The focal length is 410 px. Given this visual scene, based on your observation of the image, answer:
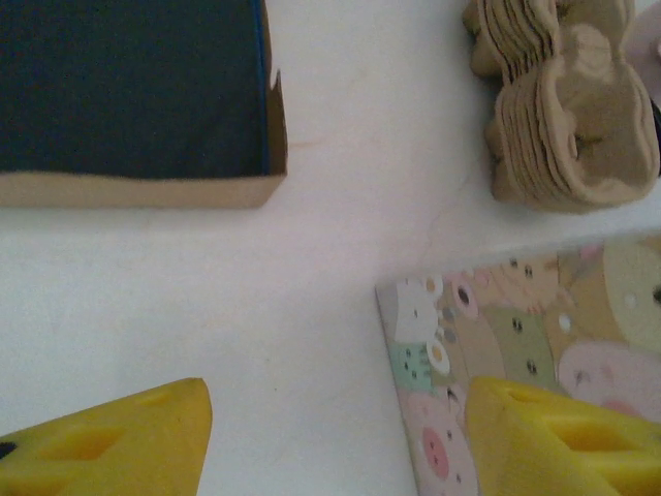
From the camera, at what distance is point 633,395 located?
12.5cm

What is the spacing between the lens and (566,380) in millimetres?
147

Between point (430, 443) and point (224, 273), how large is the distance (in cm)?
15.8

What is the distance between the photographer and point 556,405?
75 mm

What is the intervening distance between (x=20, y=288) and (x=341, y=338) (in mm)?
178

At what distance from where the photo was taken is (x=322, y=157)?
0.912ft

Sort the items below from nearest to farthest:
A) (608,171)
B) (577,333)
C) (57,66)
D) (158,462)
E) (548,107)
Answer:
(158,462), (577,333), (57,66), (548,107), (608,171)

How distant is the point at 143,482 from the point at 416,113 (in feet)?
0.995

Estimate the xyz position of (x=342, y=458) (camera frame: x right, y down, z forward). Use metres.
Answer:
(0.007, 0.130, 0.250)

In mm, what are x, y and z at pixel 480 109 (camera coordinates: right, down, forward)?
(126, -117, 341)

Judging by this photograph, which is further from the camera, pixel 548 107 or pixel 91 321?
pixel 548 107

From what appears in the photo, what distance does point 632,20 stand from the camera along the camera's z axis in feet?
0.968

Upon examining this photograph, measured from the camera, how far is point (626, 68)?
0.289 m

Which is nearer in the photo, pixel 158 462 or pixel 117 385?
pixel 158 462

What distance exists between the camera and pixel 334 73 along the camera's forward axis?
0.292 m

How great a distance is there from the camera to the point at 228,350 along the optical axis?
235 mm

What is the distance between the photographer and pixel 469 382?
0.201 m

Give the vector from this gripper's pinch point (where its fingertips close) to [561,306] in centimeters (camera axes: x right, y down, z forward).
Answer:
(8.1, -1.4, 5.0)

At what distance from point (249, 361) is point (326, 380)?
5.1cm

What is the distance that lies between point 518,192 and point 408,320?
0.127m

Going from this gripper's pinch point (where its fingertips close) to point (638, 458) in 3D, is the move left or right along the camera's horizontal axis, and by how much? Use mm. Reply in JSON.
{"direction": "right", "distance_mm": 43}

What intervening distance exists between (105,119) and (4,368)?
13.4cm

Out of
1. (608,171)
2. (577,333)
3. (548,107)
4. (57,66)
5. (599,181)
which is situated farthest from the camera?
(608,171)

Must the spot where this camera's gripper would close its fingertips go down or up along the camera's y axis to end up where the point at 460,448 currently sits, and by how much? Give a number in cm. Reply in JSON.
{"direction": "down", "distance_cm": 7.3}

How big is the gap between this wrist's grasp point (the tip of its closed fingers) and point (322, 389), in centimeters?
16.7

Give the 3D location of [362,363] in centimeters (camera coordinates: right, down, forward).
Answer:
(2.0, 7.5, 26.5)

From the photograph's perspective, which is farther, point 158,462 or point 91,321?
point 91,321
